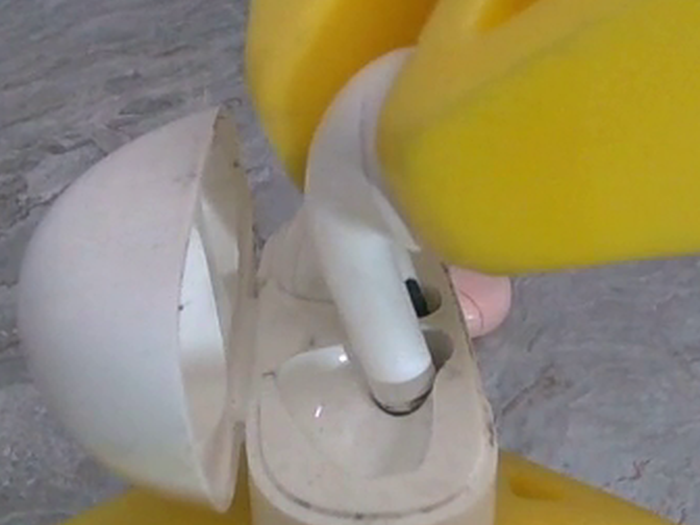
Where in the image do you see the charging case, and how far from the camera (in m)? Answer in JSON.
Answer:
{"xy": [365, 507], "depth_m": 0.059}

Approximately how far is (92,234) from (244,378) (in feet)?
0.06

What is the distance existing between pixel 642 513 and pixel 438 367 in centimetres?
2.2

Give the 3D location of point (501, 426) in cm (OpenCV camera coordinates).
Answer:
(5.7, 6.2, 31.7)

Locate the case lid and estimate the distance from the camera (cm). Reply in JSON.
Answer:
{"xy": [113, 321], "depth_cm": 5.7}

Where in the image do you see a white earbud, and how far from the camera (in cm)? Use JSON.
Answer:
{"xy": [355, 215], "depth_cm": 6.3}

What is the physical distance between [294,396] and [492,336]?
0.29 meters

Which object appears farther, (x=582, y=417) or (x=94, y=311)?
(x=582, y=417)

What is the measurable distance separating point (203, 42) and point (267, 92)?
55.3 centimetres

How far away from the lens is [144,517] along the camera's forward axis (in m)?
0.07

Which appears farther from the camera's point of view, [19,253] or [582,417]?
[19,253]

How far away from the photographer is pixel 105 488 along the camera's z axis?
0.29 metres

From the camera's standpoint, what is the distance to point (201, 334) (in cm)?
6.1

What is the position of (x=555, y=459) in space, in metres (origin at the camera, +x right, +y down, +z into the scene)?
(0.075, 0.072, 0.305)

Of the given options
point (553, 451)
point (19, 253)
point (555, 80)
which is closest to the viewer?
point (555, 80)

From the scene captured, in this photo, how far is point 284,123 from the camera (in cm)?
6.3

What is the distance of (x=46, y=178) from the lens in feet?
1.43

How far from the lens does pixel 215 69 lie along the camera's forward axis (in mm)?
551

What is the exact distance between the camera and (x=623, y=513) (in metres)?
0.07

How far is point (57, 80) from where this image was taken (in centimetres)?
53.0
